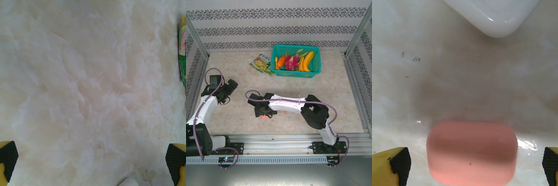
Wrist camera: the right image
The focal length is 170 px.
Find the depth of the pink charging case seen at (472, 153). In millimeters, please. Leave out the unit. 100
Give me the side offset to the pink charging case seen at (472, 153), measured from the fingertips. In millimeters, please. left 3
